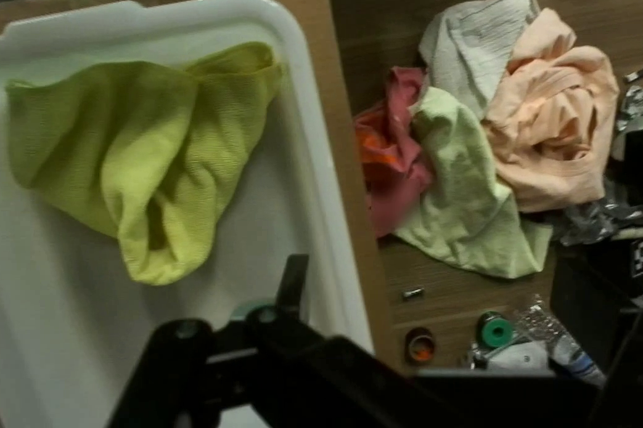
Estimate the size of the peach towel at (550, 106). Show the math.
Real size ≈ 26.3 cm
Opposite edges: (534, 212), (564, 22)
Size in the image = sqrt((564 - 534)^2 + (212 - 22)^2) = 192 px
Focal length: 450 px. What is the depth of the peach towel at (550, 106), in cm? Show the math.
Depth = focal length * real size / size in the image = 450 * 26.3 / 192 = 61.6 cm
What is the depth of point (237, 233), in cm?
40.3
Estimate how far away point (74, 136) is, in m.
0.337
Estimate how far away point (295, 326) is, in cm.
11.1
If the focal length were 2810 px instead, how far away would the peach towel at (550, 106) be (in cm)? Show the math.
Depth = focal length * real size / size in the image = 2810 * 26.3 / 192 = 384.9 cm
